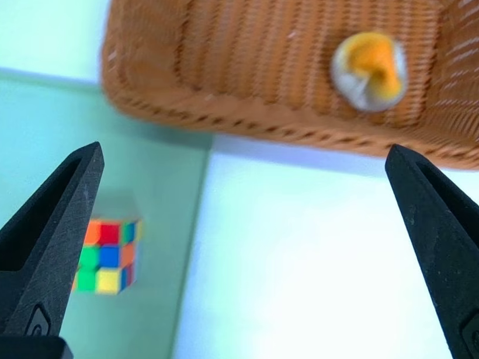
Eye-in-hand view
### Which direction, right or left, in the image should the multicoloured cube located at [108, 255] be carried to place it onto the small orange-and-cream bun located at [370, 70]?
right

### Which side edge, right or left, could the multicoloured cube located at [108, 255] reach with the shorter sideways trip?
left

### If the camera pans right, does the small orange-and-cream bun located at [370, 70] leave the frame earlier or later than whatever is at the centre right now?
later

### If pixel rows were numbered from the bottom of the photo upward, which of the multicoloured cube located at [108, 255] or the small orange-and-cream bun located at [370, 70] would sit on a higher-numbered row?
the small orange-and-cream bun

